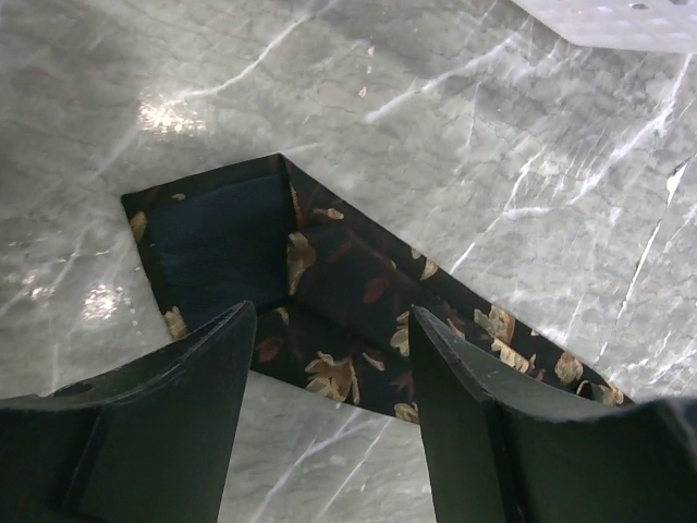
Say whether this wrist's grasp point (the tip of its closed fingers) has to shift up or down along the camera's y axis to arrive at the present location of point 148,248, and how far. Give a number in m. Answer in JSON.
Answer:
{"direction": "up", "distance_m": 0.023}

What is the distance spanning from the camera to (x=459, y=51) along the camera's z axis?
0.593ft

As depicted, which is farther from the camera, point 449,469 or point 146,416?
point 449,469

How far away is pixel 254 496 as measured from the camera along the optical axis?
19.1 centimetres

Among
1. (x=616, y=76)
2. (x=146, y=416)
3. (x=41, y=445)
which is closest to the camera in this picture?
(x=41, y=445)

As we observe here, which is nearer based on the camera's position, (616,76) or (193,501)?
(193,501)

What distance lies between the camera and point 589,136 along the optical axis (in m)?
0.216

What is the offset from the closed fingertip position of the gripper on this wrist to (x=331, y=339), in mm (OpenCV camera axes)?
(-1, 14, 31)

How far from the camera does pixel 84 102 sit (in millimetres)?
138

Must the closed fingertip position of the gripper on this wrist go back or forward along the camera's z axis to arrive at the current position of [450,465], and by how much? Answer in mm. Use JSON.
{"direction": "back", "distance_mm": 57}

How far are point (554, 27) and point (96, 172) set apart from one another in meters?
0.191

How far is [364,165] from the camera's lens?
0.579ft

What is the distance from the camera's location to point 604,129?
218mm

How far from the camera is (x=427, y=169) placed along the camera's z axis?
7.36 inches

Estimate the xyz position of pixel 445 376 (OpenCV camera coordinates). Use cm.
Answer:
(2.2, 2.5, 9.6)

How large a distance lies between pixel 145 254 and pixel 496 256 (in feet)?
0.517

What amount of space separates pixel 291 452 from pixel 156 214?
120mm

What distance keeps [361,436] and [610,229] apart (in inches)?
6.93

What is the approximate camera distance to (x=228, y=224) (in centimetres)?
15.9

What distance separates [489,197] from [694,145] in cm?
14.6

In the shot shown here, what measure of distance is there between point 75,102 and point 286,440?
0.155m

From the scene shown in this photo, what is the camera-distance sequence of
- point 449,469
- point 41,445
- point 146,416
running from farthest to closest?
1. point 449,469
2. point 146,416
3. point 41,445

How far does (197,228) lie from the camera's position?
156 millimetres

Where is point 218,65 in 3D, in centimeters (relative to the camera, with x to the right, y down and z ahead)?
(-4.5, -7.0, 15.0)

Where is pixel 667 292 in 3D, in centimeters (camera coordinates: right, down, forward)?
(20.1, 1.8, 26.5)

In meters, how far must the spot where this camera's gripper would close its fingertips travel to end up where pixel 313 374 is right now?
0.046

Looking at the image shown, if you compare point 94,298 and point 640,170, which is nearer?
point 94,298
